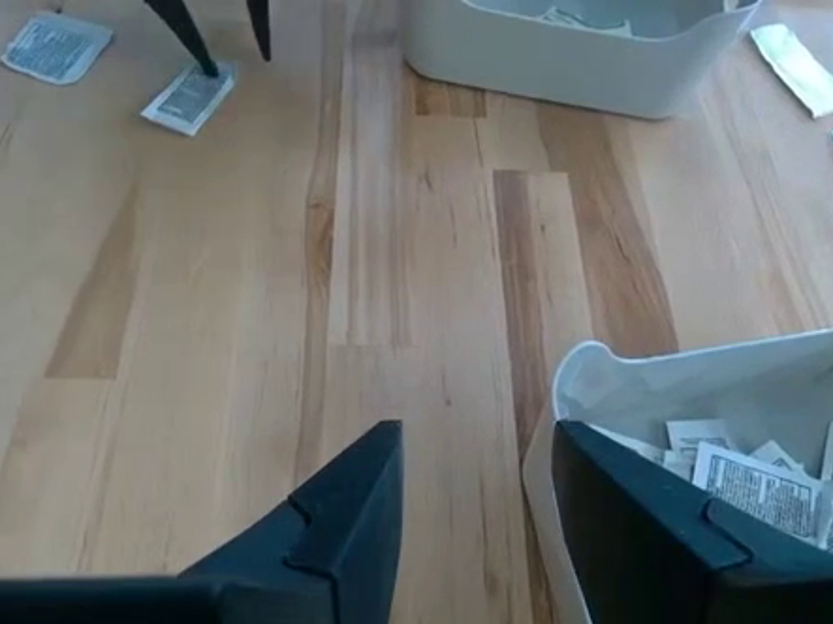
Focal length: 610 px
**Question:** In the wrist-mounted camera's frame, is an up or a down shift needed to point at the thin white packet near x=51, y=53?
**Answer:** Up

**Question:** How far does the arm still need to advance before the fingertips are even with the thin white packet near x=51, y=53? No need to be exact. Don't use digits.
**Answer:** Thirty centimetres

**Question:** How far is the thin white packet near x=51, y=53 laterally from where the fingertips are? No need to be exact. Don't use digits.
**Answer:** Left twenty-three centimetres

